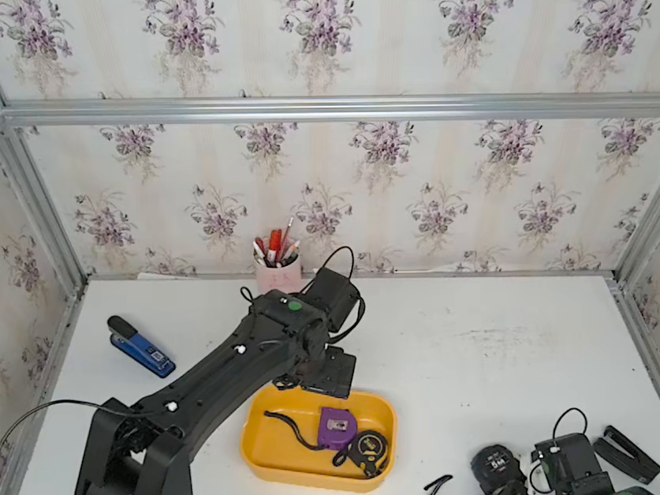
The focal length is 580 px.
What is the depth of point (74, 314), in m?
1.224
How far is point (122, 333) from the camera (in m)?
1.072
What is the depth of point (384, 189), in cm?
112.3
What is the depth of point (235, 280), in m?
1.251
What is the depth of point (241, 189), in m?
1.117
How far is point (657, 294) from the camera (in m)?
1.193
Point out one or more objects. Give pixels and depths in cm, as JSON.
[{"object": "blue stapler", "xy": [128, 341], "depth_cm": 108.0}]
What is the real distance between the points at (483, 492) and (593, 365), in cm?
35.7
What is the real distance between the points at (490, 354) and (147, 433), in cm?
75.3
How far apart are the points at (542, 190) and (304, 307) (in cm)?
70.0
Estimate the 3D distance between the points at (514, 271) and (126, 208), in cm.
82.6
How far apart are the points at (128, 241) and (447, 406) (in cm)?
72.8
